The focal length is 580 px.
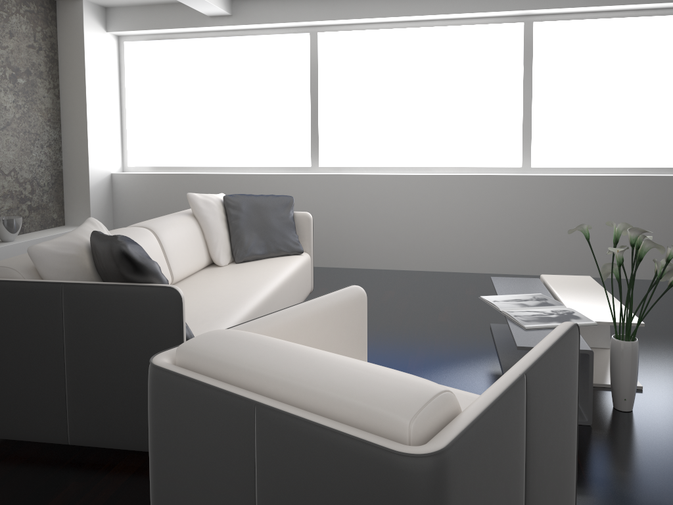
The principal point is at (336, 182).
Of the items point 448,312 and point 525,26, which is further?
point 525,26

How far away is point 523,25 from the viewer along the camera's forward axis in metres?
5.13

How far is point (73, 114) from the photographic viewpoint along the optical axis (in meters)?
5.45

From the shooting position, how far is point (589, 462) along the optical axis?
2087mm

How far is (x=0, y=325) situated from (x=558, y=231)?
422 centimetres

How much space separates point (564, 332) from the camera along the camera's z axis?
59.5 inches

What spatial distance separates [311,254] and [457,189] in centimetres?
162

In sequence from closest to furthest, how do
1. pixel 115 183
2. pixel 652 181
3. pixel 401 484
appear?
pixel 401 484 → pixel 652 181 → pixel 115 183

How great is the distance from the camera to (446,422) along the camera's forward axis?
3.50ft

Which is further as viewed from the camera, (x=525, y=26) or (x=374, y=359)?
(x=525, y=26)

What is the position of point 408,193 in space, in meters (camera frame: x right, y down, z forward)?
(0.65, 0.10, 5.20)

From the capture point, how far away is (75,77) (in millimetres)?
5422

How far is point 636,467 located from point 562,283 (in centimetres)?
146

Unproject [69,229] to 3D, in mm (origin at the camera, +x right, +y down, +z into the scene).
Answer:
(-2449, 423, 5306)

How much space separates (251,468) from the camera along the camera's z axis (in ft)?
3.71

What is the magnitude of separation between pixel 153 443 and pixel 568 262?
4.36 metres

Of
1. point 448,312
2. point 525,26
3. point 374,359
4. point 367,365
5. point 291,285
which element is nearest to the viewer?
point 367,365

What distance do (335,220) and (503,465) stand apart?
424cm

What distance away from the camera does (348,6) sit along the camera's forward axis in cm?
520

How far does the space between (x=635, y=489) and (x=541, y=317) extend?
2.91 ft

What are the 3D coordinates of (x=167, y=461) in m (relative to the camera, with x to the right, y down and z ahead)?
(-0.38, 0.62, 1.29)

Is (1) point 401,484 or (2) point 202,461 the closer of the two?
(1) point 401,484

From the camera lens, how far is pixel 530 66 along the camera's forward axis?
5.10 meters
